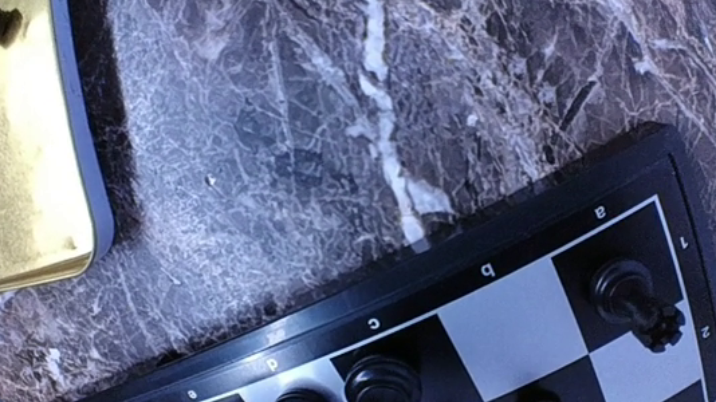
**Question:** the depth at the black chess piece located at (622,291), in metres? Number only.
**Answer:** 0.098

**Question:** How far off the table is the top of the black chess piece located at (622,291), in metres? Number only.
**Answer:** 0.044

